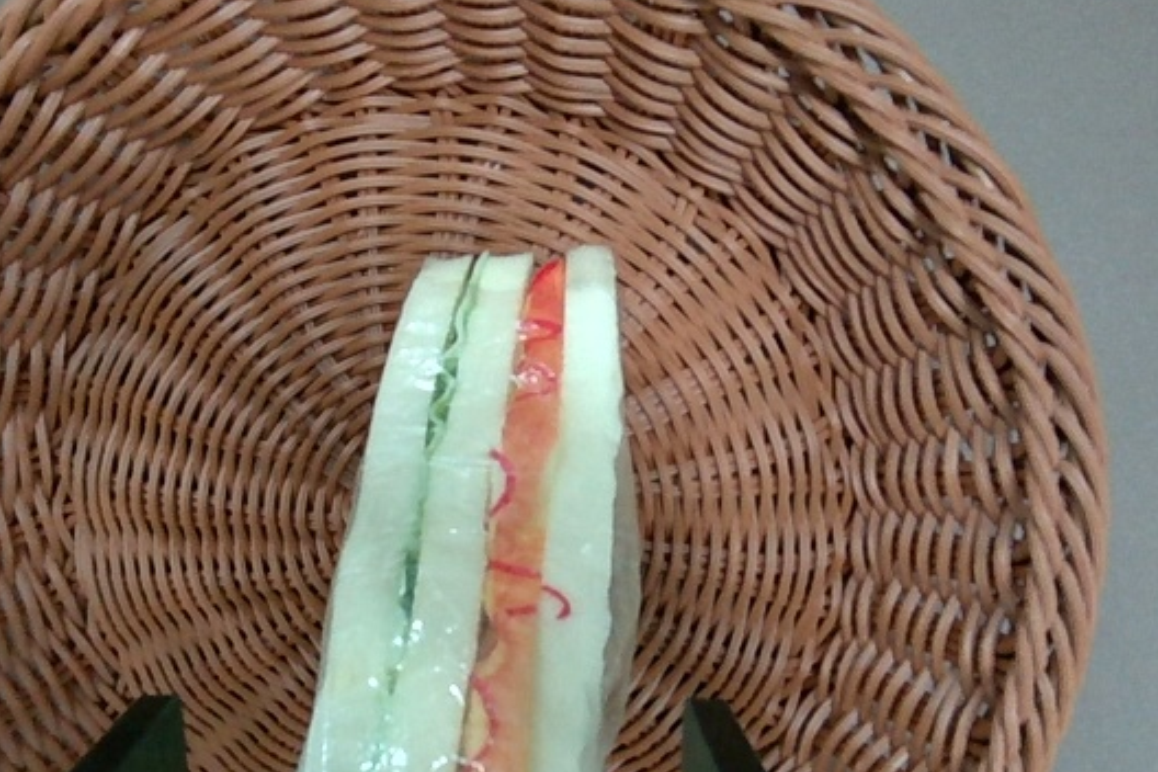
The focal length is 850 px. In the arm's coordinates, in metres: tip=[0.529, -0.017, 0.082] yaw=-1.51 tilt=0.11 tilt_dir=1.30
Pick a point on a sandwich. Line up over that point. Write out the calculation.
Sandwich: pixel (479, 626)
Where the gripper would land: (440, 711)
Offset right in the picture: about 0.009 m
Offset up in the picture: about 0.023 m
Picture right, in the arm's axes = (cos(yaw), sin(yaw)) = (cos(-1.51), sin(-1.51)) = (0.061, -0.998)
Picture up, in the arm's axes = (-sin(yaw), cos(yaw)) = (0.998, 0.061)
Move = offset right * picture right + offset up * picture up = 0.009 * (0.061, -0.998) + 0.023 * (0.998, 0.061) = (0.024, -0.008) m
Target = tip + move = (0.529, -0.017) + (0.024, -0.008) = (0.553, -0.025) m
Distance to move = sqrt(0.024^2 + (-0.008)^2) = 0.025 m
Lined up already (within 0.02 m)? 0.025 >= 0.02, so no
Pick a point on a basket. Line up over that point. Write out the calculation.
Basket: pixel (60, 448)
Where the gripper would land: (440, 711)
Offset right in the picture: about -0.121 m
Offset up in the picture: about 0.040 m
Picture right, in the arm's axes = (cos(yaw), sin(yaw)) = (cos(-1.51), sin(-1.51)) = (0.061, -0.998)
Picture up, in the arm's axes = (-sin(yaw), cos(yaw)) = (0.998, 0.061)
Move = offset right * picture right + offset up * picture up = -0.121 * (0.061, -0.998) + 0.040 * (0.998, 0.061) = (0.033, 0.123) m
Target = tip + move = (0.529, -0.017) + (0.033, 0.123) = (0.562, 0.106) m
Distance to move = sqrt(0.033^2 + 0.123^2) = 0.127 m
Lined up already (within 0.02 m)? 0.127 >= 0.02, so no
